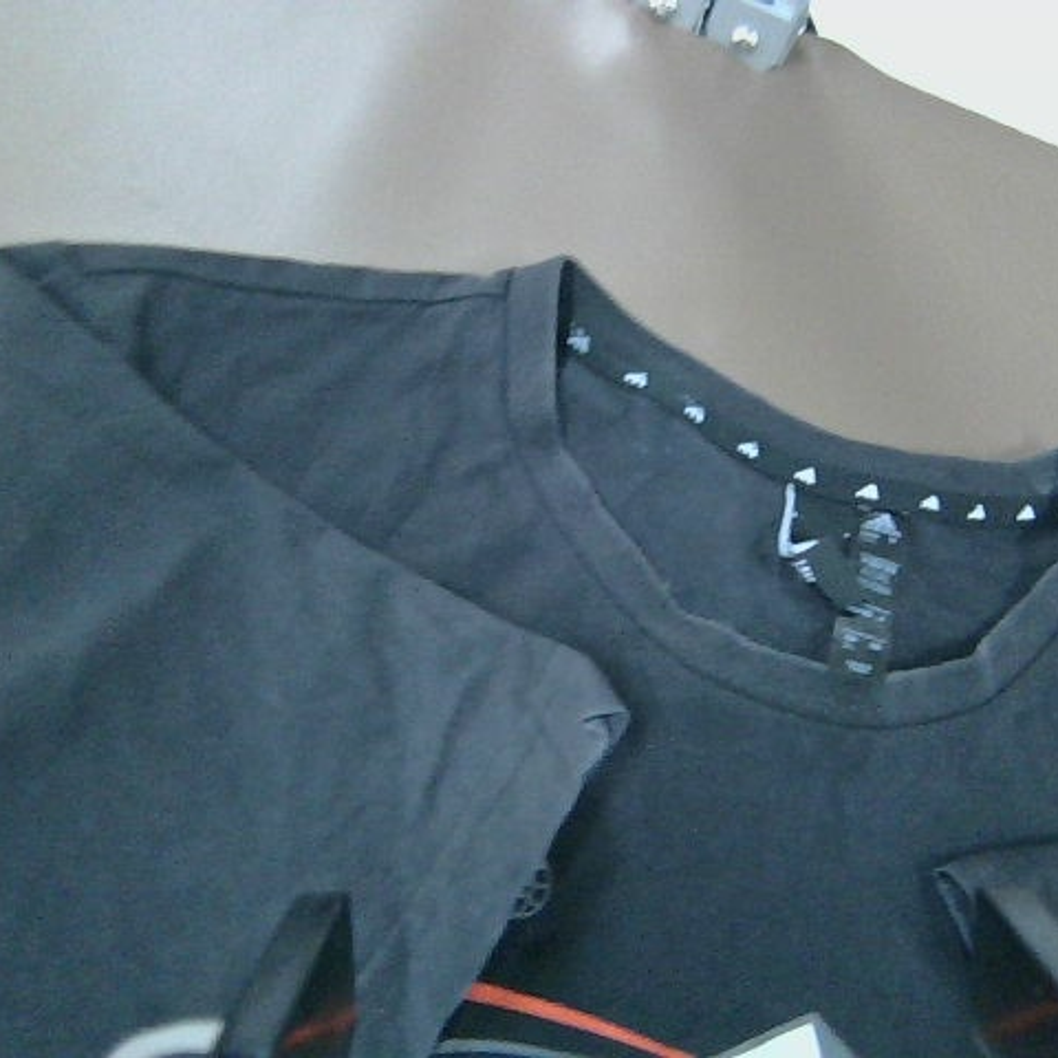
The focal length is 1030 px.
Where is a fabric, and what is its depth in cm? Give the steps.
Location: (296, 578)
Endpoints: (576, 1009), (581, 264)
Size in pixels = √((581 - 576)² + (1009 - 264)²) = 745 px
Real size ≈ 20.4 cm
Depth = focal length · real size / size in pixels = 1030 · 20.4 / 745 = 28.2 cm
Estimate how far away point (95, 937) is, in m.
0.213
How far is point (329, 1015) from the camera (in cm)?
11.5
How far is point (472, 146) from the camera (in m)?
0.345
